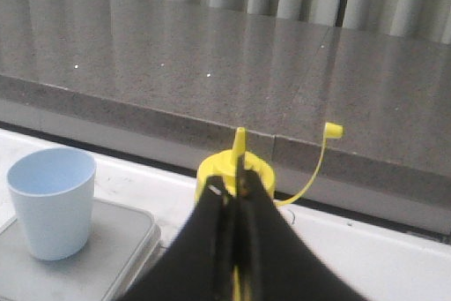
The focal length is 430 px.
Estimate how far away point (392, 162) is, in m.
0.51
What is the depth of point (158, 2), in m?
1.13
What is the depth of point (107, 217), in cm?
46.4
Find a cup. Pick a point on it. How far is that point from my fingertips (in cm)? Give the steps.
Where the fingertips would meet: at (236, 207), depth ≈ 11.7 cm
Cup: at (50, 182), depth ≈ 41.6 cm
Ahead = object depth - fingertip depth = 41.6 - 11.7 = 29.9 cm
Right of the fingertips ≈ -17.0 cm
Down from the fingertips ≈ 5.8 cm
Distance = √(ahead² + right² + down²) = √(29.9² + (-17.0)² + 5.8²) = 34.9 cm
